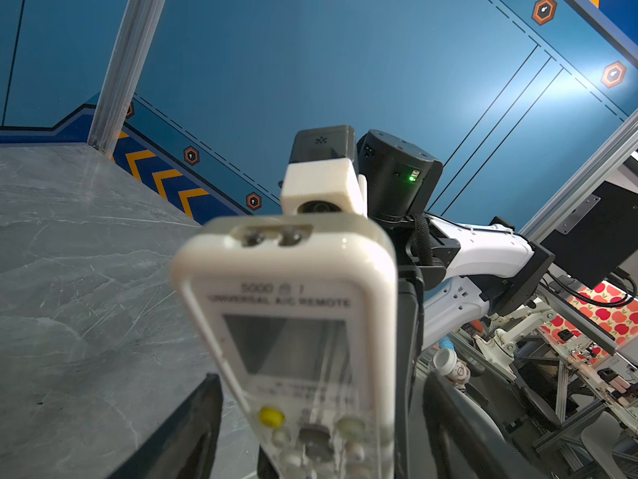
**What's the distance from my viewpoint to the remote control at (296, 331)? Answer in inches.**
Somewhere near 2.4 in.

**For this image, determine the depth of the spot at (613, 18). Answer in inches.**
20.0 in or so.

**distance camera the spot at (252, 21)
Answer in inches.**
It's roughly 23.5 in from the lens.

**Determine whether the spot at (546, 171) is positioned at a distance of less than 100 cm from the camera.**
Yes.

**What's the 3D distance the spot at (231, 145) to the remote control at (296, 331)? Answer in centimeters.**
They're about 71.2 cm apart.

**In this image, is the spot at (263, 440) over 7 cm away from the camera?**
Yes.

